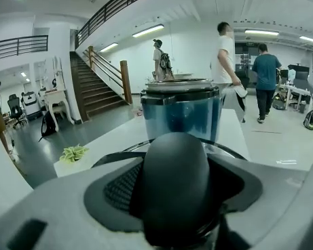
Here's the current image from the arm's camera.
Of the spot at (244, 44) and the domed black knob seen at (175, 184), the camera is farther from the spot at (244, 44).
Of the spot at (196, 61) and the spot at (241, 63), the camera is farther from the spot at (241, 63).
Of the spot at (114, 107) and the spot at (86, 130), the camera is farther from the spot at (114, 107).
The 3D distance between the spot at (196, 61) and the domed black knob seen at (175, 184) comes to 3.41 m.
